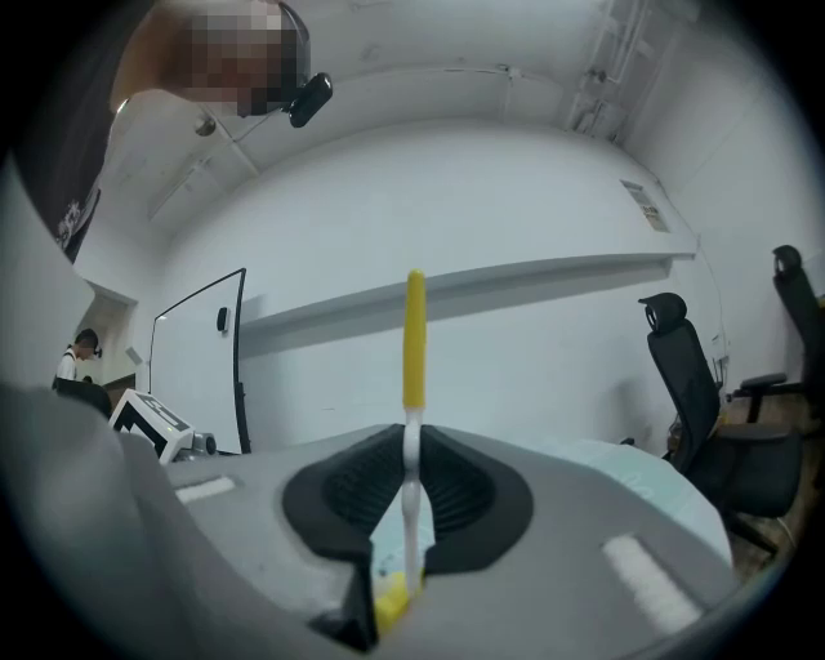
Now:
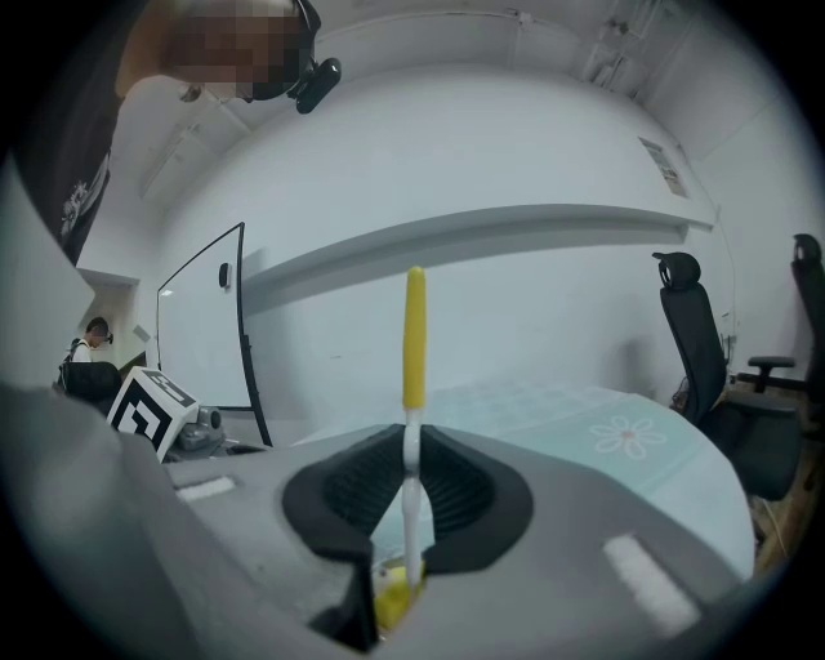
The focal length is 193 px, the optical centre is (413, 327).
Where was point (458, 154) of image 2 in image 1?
[453, 213]
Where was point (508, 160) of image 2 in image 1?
[499, 219]
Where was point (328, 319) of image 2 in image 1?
[324, 370]
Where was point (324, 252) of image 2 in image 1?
[323, 305]
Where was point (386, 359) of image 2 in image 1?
[381, 413]
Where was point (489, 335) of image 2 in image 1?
[484, 390]
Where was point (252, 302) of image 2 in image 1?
[248, 346]
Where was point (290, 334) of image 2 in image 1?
[285, 382]
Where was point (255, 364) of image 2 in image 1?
[248, 408]
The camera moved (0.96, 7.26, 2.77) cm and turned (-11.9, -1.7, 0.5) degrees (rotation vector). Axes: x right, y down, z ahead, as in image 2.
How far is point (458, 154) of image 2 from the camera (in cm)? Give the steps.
Same point in image 1: (453, 213)
Lens distortion: too large to triangulate
Depth by eye: about 76.8 cm
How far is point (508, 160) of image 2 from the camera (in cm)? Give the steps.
Same point in image 1: (499, 219)
Lens distortion: too large to triangulate
Depth by eye: about 73.5 cm
